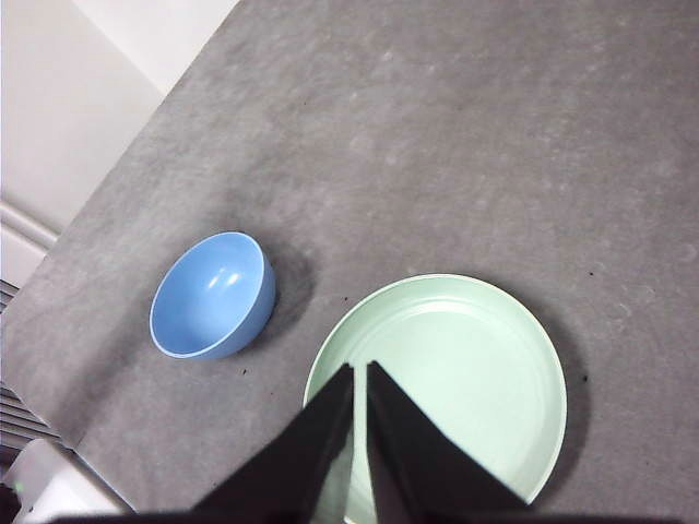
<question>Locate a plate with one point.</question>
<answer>column 459, row 382</answer>
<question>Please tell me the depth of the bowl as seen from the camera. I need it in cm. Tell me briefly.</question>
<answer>About 53.4 centimeters.</answer>
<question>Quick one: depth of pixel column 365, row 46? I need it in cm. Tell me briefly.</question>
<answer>Roughly 67.4 centimeters from the viewpoint.</answer>
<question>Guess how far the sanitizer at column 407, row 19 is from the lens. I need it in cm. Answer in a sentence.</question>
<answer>I can't see the sanitizer here.</answer>
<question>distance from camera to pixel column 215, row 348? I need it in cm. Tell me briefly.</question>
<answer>Approximately 43.5 centimeters.</answer>
